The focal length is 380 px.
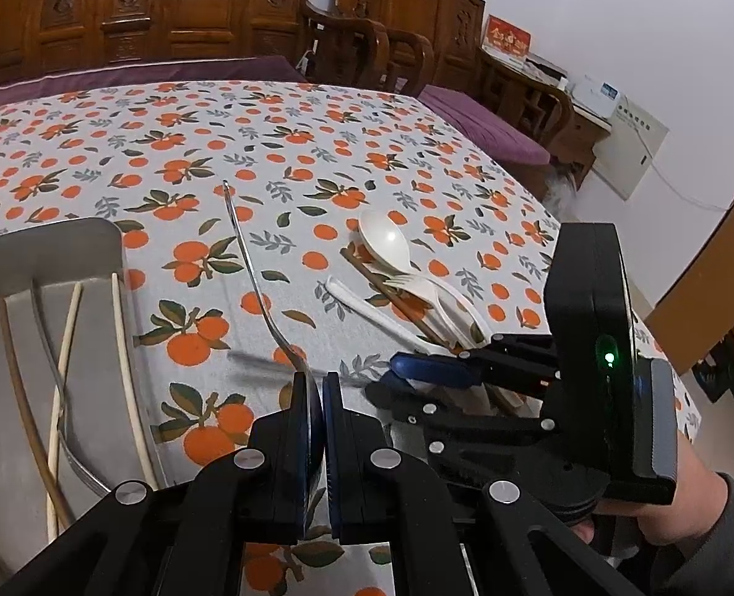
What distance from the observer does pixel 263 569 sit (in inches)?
5.86

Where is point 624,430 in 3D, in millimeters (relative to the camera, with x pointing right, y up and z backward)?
(99, -49, -113)

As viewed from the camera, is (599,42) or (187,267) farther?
(599,42)

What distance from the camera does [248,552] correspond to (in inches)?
5.98

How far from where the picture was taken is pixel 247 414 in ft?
0.667

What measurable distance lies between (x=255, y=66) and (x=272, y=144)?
78.8cm

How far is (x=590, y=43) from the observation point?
52.80 inches

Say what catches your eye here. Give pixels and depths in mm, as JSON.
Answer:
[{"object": "steel spoon", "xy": [249, 271], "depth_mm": 276}, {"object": "orange-print cloth", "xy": [206, 135], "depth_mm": 400}]

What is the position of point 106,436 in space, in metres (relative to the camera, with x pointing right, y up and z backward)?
(-0.139, -0.078, -0.161)

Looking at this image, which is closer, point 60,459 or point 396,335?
point 60,459

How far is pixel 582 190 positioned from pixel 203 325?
195.5cm

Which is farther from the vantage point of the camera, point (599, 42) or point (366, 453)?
point (599, 42)

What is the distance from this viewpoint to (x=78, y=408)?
163mm

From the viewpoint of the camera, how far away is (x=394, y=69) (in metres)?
0.898

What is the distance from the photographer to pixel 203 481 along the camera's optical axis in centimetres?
6.6

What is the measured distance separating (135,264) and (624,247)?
1.925 m

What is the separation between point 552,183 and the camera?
1595 millimetres

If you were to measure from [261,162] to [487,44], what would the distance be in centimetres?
157.9
